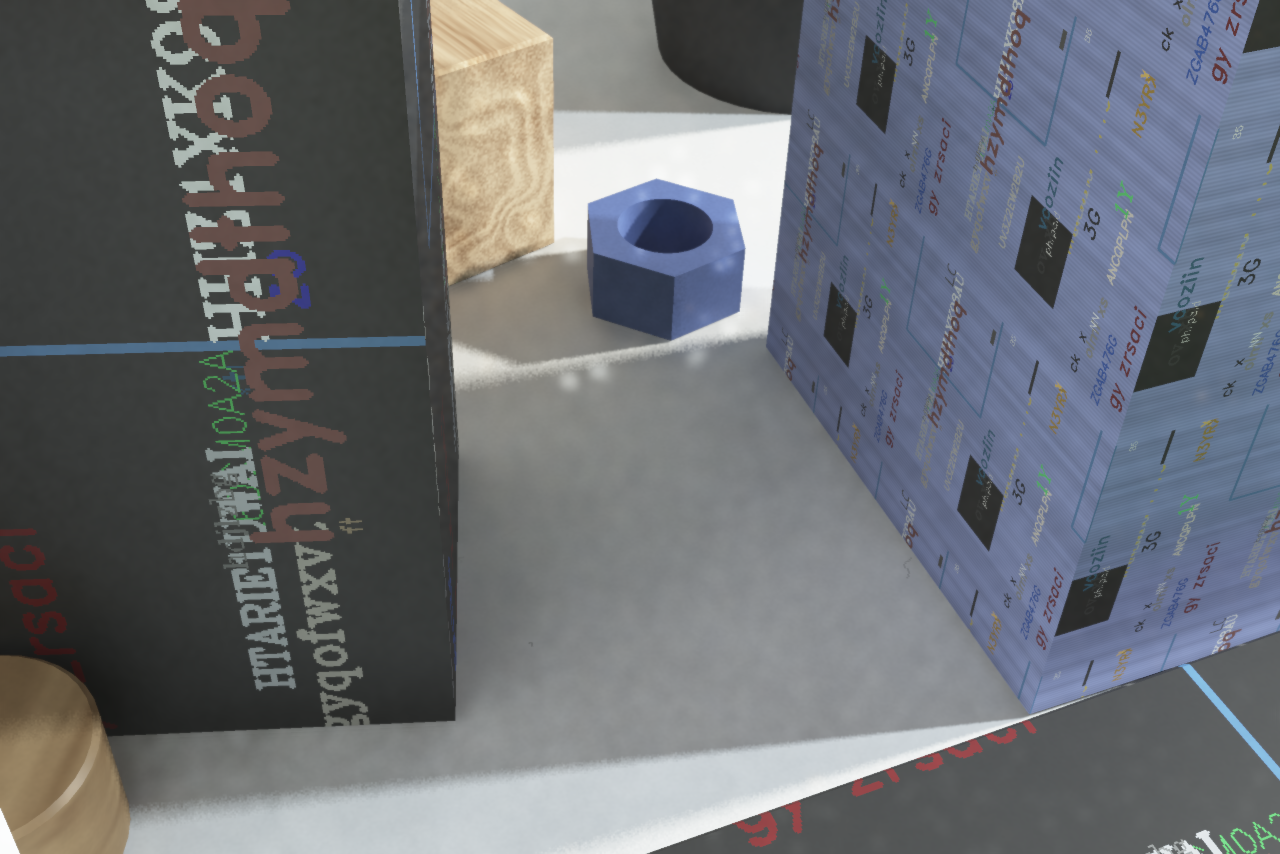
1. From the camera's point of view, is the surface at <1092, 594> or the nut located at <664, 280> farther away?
That would be the nut located at <664, 280>.
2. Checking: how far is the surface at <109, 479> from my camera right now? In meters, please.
The depth is 0.208 metres.
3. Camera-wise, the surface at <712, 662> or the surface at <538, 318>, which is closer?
The surface at <712, 662>.
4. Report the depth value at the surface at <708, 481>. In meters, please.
The camera is 0.294 metres from the surface at <708, 481>.
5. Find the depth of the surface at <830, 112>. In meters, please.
The depth is 0.272 metres.
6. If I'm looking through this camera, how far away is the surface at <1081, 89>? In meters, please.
It's roughly 0.202 metres from the lens.
